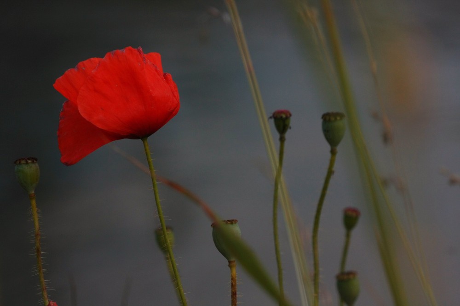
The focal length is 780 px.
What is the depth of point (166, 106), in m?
0.357
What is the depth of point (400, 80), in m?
0.280
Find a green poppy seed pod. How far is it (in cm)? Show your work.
Pixel: (220, 239)
Edge pixels: (223, 256), (227, 219)
Span in the image = sqrt((227 - 223)^2 + (256 - 219)^2) = 37 px
Real span ≈ 1.6 cm
Depth = focal length * real span / span in the image = 780 * 1.6 / 37 = 33.7 cm
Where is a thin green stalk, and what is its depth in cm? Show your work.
Pixel: (345, 250)
Edge pixels: (341, 272), (348, 230)
Span in the image = sqrt((348 - 341)^2 + (272 - 230)^2) = 43 px
Real span ≈ 2.1 cm
Depth = focal length * real span / span in the image = 780 * 2.1 / 43 = 38.1 cm
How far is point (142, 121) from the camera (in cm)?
35.2
